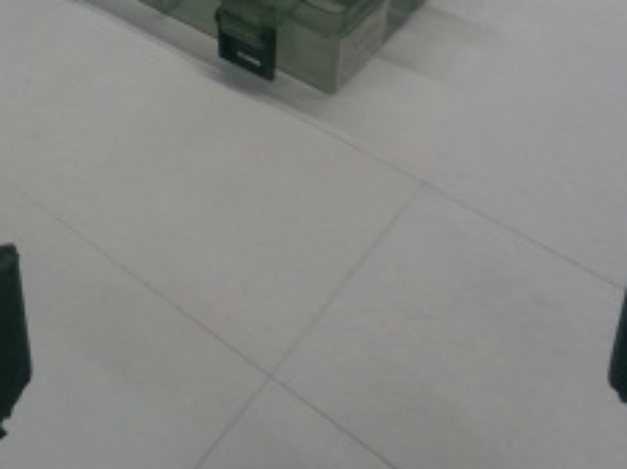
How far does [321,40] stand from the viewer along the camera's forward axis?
22.4cm

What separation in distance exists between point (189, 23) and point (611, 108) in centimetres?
18.3

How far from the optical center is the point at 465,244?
215 millimetres

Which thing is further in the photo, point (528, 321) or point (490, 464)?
point (528, 321)

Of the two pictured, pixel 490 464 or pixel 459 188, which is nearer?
pixel 490 464

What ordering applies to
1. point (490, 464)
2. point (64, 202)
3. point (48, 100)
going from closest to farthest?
point (490, 464)
point (64, 202)
point (48, 100)

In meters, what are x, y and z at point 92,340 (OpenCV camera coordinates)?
(-0.072, 0.035, 0.190)

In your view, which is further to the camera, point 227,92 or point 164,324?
point 227,92

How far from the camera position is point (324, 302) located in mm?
201

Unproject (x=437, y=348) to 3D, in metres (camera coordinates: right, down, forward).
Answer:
(0.039, 0.036, 0.194)

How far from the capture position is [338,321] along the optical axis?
197 millimetres

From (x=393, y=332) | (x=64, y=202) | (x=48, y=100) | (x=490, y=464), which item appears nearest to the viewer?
(x=490, y=464)

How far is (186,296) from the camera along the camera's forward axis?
0.20m

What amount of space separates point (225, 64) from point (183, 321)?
121mm

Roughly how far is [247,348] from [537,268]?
0.334 ft

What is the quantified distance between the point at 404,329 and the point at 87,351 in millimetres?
103

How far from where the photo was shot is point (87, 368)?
0.18 m

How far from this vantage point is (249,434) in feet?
0.58

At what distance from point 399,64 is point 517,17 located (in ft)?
0.21

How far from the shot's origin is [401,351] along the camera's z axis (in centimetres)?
19.3

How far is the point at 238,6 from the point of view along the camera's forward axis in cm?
23.0

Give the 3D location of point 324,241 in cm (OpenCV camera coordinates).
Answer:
(0.3, 0.2, 21.4)

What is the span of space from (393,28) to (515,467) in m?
0.18
